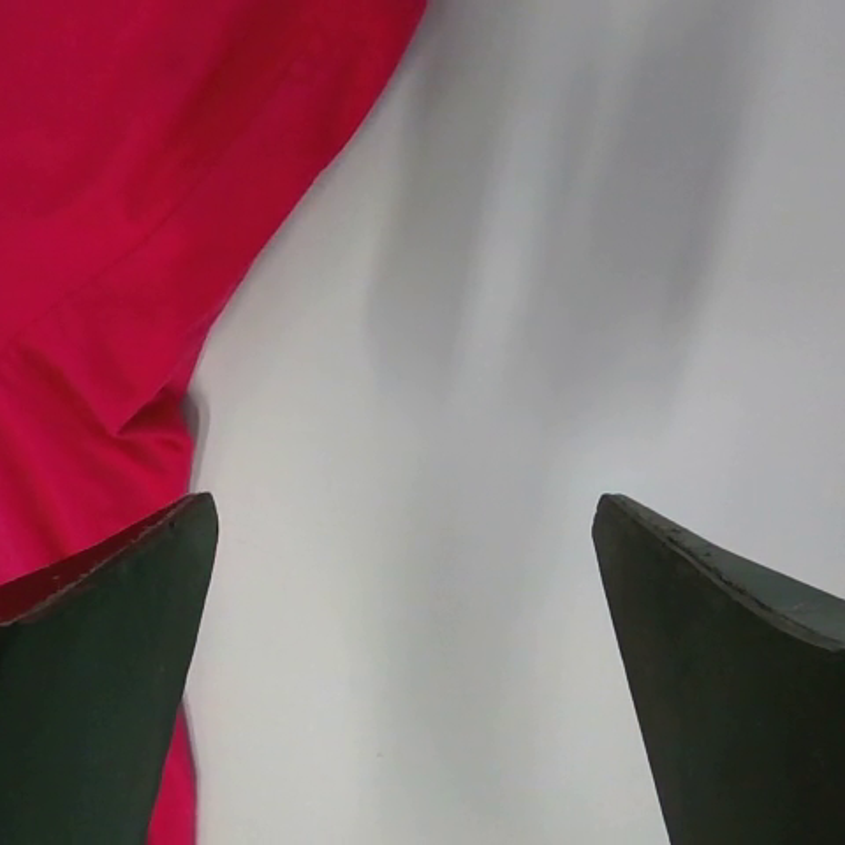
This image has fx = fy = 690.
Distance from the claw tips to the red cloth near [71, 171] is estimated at 0.16 m.
